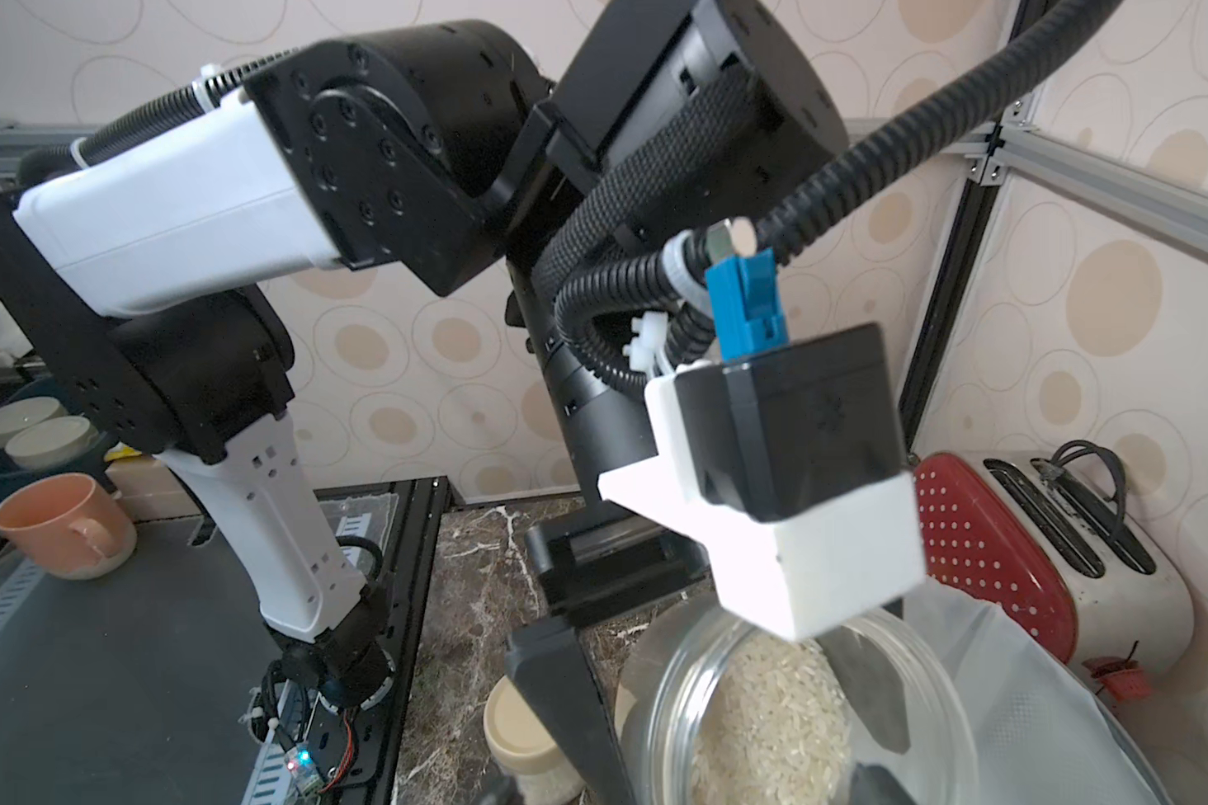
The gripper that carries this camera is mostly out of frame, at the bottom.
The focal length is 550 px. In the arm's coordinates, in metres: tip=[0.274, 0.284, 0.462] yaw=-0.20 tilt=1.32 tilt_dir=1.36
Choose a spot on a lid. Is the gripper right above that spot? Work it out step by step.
Lid: pixel (521, 742)
Spot straight below the gripper: below the picture
Gap right in the picture ≈ -0.120 m
Gap up in the picture ≈ 0.170 m
Picture right, in the arm's axes = (cos(yaw), sin(yaw)) = (cos(-0.20), sin(-0.20)) = (0.980, -0.199)
Picture up, in the arm's axes = (-sin(yaw), cos(yaw)) = (0.199, 0.980)
Move = gap right × picture right + gap up × picture up = -0.120 × (0.980, -0.199) + 0.170 × (0.199, 0.980) = (-0.084, 0.190) m
Goal = tip + move = (0.274, 0.284) + (-0.084, 0.190) = (0.190, 0.474) m
Distance to move = √((-0.084)² + 0.190²) = 0.208 m
Lined up (within 0.02 m)? 0.208 ≥ 0.02, so no
